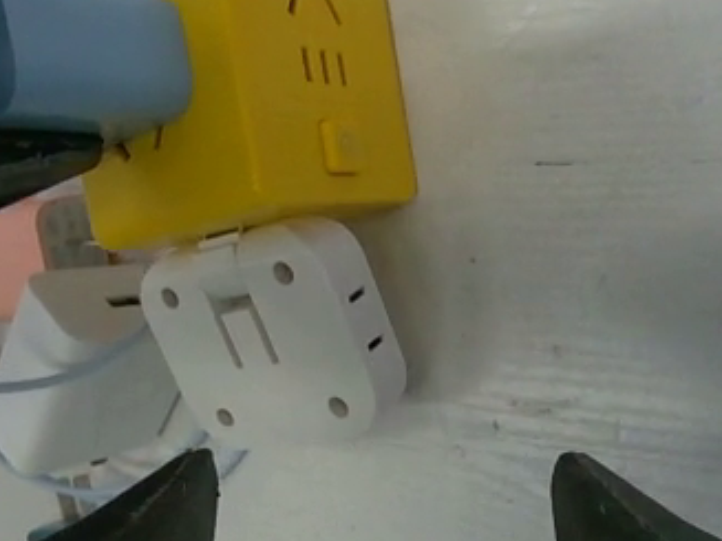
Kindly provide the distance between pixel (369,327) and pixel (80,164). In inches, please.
2.9 in
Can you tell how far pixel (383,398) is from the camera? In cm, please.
20.7 cm
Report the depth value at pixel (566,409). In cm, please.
20.6 cm
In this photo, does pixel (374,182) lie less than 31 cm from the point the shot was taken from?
yep
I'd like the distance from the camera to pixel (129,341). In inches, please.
9.9 in
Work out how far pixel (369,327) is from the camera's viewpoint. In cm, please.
20.6 cm
